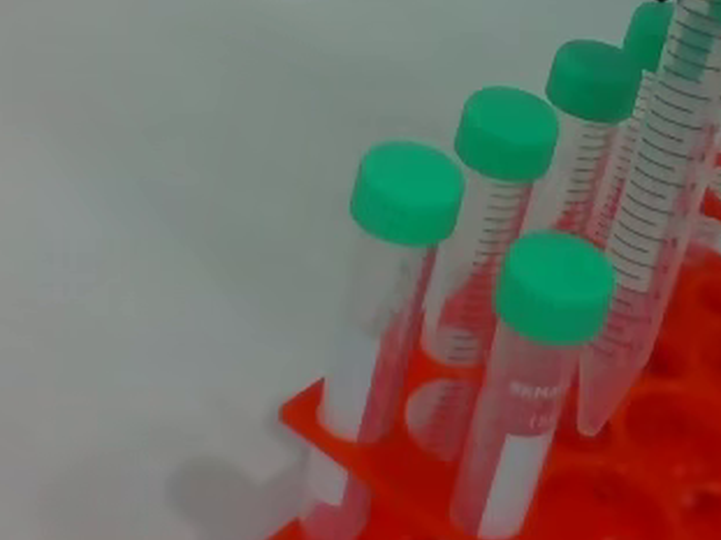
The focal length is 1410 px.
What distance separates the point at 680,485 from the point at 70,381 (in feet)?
0.516

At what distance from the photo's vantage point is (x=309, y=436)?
0.290 meters

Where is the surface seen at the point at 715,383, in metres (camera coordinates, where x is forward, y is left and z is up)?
(0.340, -0.086, -0.028)

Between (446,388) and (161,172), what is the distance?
0.167 meters

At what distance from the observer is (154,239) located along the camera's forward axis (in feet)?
1.369

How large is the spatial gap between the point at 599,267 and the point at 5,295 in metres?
0.194

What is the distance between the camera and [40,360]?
37.0 centimetres

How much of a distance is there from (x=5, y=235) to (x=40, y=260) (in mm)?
14

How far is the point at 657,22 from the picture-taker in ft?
1.124

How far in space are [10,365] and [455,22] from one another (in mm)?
263

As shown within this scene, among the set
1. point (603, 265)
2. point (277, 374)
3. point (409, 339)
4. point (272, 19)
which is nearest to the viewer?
point (603, 265)

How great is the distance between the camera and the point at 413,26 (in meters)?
0.552

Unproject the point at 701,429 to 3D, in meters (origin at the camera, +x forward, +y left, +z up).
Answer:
(0.319, -0.077, -0.037)

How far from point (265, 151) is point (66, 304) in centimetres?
10.1

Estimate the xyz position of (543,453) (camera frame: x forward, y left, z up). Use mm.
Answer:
(267, -35, -35)

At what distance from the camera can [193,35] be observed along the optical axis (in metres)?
0.515

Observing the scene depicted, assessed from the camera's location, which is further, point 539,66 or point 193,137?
point 539,66

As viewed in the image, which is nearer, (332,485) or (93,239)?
(332,485)

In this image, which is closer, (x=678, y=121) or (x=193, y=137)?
(x=678, y=121)

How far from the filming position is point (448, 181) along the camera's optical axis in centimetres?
26.2

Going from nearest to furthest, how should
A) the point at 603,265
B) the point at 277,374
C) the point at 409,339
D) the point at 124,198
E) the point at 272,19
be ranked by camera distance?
the point at 603,265
the point at 409,339
the point at 277,374
the point at 124,198
the point at 272,19

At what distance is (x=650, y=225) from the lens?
0.305 m

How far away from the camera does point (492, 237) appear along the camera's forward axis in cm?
30.1
